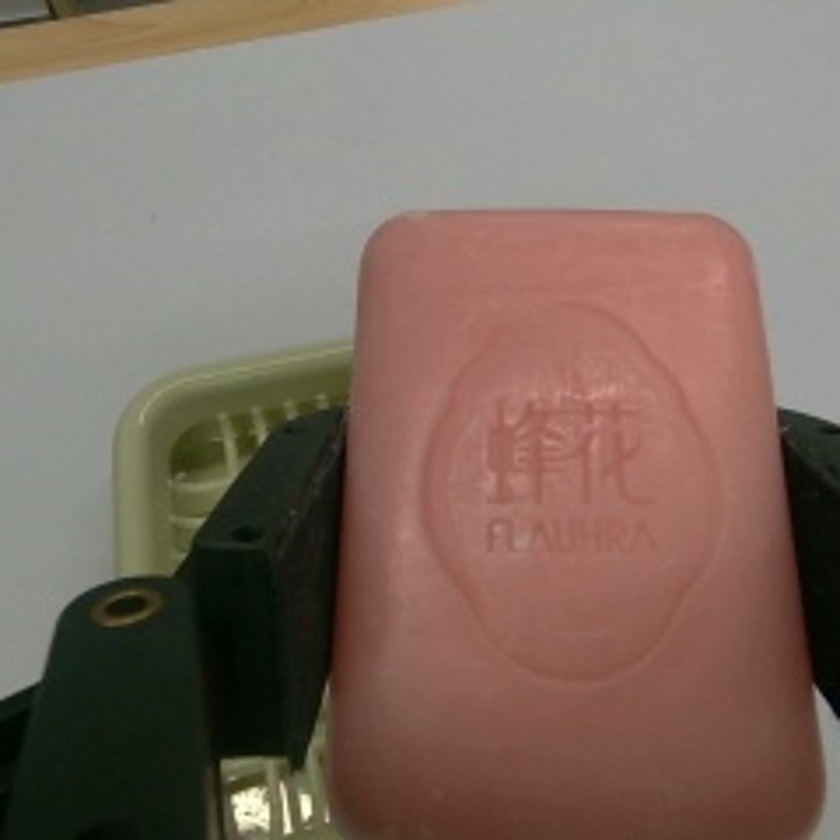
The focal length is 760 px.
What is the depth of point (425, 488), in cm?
8.1
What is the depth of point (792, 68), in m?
0.314
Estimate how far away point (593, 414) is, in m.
0.083
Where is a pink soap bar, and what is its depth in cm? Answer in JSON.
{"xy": [572, 684], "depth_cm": 7.5}
